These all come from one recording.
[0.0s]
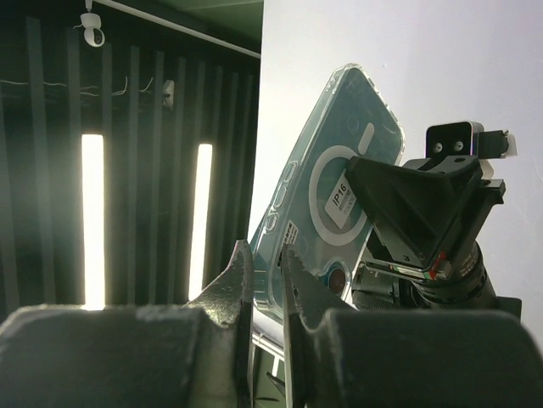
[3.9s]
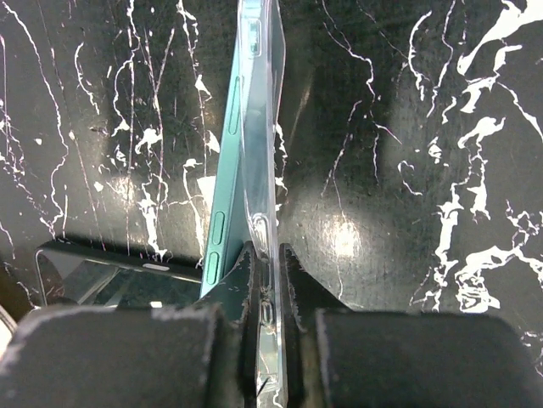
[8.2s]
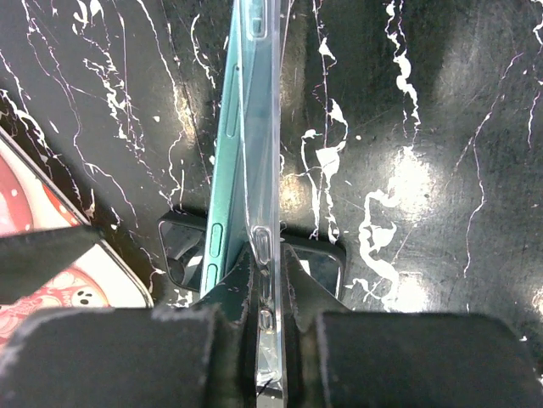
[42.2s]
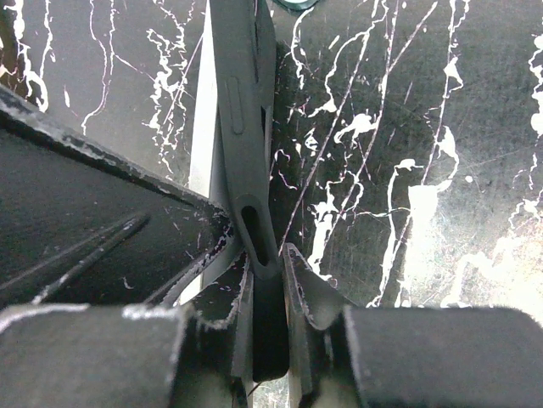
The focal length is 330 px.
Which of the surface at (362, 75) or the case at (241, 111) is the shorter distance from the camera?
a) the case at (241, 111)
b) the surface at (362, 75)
a

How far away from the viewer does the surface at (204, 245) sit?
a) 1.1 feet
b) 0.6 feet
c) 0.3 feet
c

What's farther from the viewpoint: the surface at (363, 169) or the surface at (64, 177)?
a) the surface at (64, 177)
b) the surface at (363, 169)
b

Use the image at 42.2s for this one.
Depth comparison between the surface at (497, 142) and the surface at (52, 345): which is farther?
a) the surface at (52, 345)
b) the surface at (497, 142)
b

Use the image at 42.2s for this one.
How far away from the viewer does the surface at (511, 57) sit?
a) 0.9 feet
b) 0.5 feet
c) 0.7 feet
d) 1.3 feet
b

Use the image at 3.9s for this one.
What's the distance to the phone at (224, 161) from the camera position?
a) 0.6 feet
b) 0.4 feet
b

